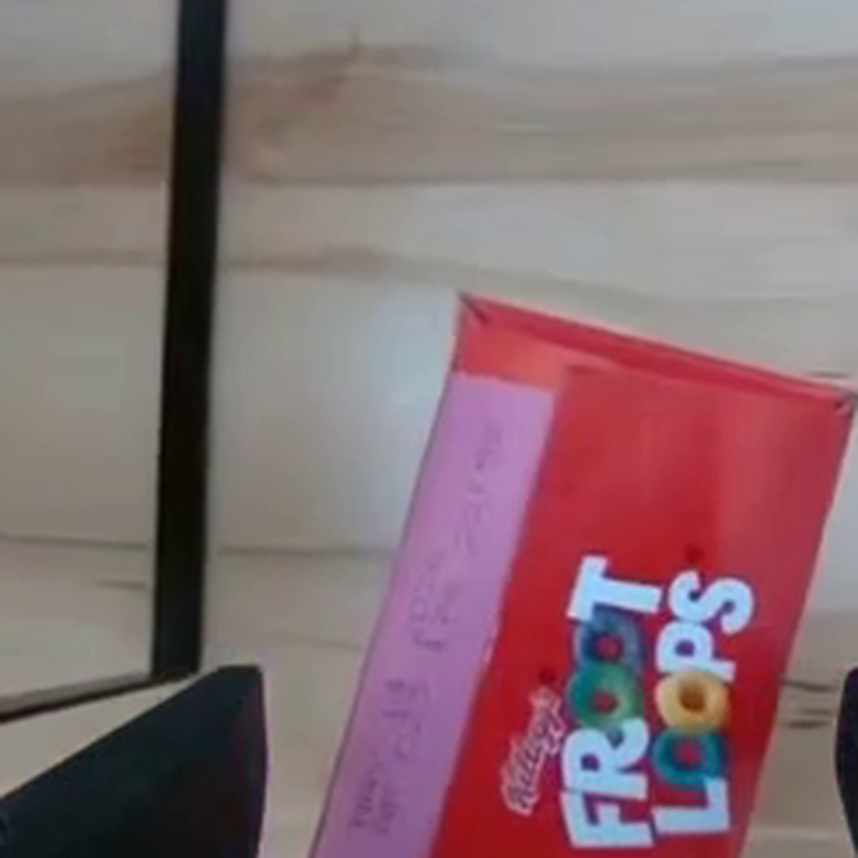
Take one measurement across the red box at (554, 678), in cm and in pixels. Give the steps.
Physical size: about 3.9 cm
Edge pixels: (375, 632), (772, 734)
Size in the image = sqrt((772 - 375)^2 + (734 - 632)^2) = 410 px
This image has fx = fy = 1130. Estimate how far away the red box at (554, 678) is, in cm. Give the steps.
Depth = focal length * physical size / size in the image = 1130 * 3.9 / 410 = 10.7 cm
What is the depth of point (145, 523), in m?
0.25
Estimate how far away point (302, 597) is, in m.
0.24
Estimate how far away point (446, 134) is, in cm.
24.3
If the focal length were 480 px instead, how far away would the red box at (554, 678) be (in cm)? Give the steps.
Depth = focal length * physical size / size in the image = 480 * 3.9 / 410 = 4.6 cm
